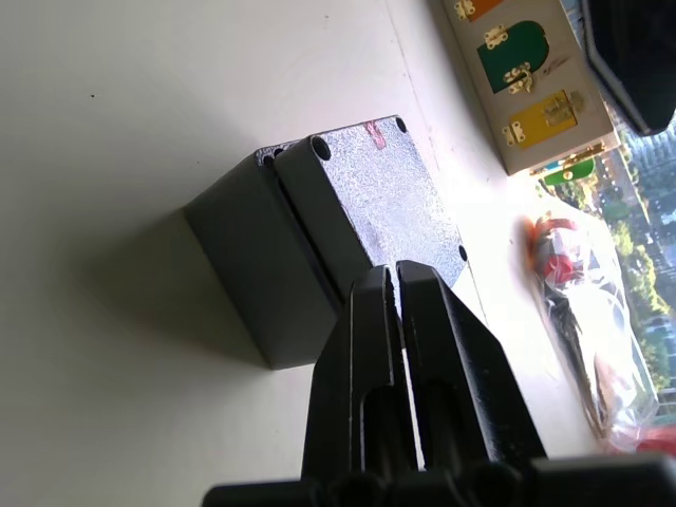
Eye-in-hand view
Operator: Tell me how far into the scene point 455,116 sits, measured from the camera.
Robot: approximately 41.4 centimetres
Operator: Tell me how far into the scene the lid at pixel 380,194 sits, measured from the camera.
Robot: approximately 12.5 centimetres
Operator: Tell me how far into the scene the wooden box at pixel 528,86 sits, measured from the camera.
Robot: approximately 45.4 centimetres
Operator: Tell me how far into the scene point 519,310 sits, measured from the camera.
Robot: approximately 38.4 centimetres
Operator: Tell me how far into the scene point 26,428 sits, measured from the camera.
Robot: approximately 8.8 centimetres
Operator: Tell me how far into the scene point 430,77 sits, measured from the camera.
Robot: approximately 39.4 centimetres
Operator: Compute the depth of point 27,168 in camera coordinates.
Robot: approximately 10.0 centimetres
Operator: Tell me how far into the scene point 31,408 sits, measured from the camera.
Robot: approximately 8.9 centimetres
